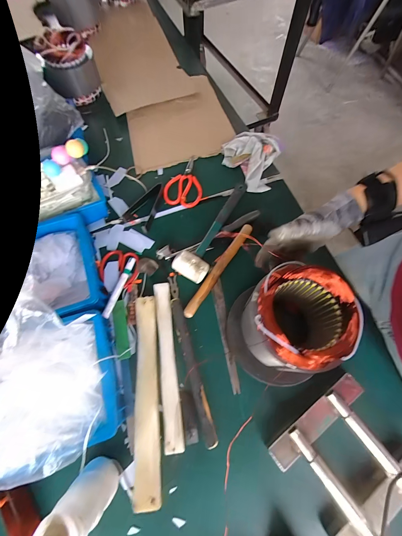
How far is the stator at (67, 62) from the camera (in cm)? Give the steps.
Opposite edges: (75, 30), (76, 106)
True span ≈ 21.6 cm
Apparent span = √((76 − 75)² + (106 − 30)²) = 76 px
Focal length ≈ 230 px
Distance from the camera = focal length × true span ÷ apparent span = 230 × 21.6 ÷ 76 = 65.4 cm
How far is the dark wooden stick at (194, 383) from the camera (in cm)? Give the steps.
Opposite edges: (172, 299), (212, 449)
True span ≈ 29.9 cm
Apparent span = √((212 − 172)² + (449 − 299)²) = 155 px
Distance from the camera = focal length × true span ÷ apparent span = 230 × 29.9 ÷ 155 = 44.4 cm
